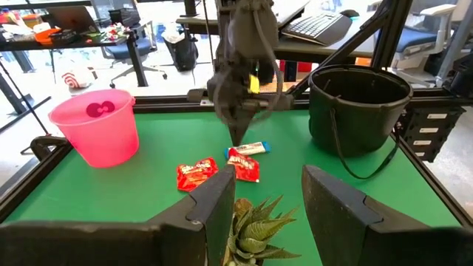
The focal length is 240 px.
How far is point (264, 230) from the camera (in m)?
0.24
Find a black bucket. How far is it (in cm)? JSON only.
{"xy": [360, 94], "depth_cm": 52.1}
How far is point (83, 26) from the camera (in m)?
1.82
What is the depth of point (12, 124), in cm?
230.0
